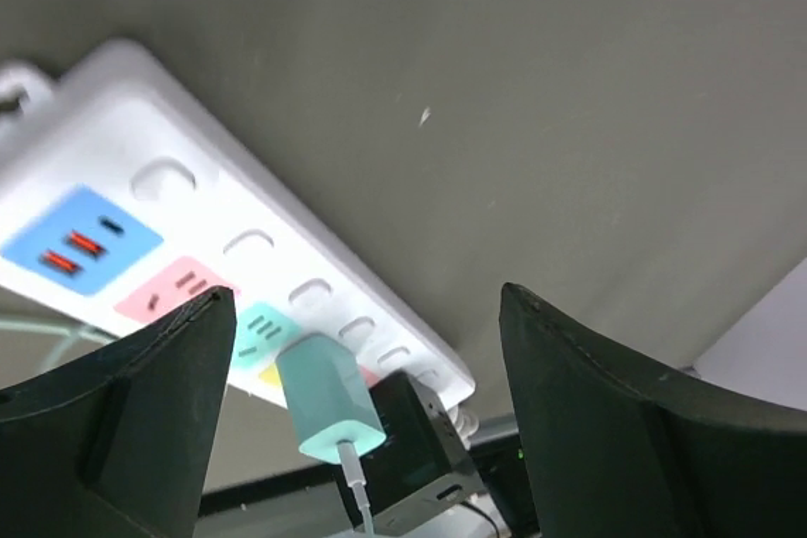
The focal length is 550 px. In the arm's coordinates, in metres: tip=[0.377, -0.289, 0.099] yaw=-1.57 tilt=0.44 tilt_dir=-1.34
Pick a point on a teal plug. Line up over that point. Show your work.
Teal plug: at (325, 404)
Spot straight below the gripper: (273, 139)
Error right in the image ~ -0.010 m (measured parallel to the ground, though from here the point appears right of the landing spot)
Error up in the image ~ -0.088 m
Image right, in the arm's axes = (cos(yaw), sin(yaw)) = (cos(-1.57), sin(-1.57)) = (0.001, -1.000)
Image up, in the arm's axes = (-sin(yaw), cos(yaw)) = (1.000, 0.001)
Move = error right * image right + error up * image up = -0.010 * (0.001, -1.000) + (-0.088) * (1.000, 0.001) = (-0.088, 0.010) m
New position = tip + move = (0.377, -0.289) + (-0.088, 0.010) = (0.289, -0.279) m
Length of the move = sqrt((-0.088)**2 + 0.010**2) = 0.089 m
Already lined up (within 0.02 m)? 0.089 >= 0.02, so no
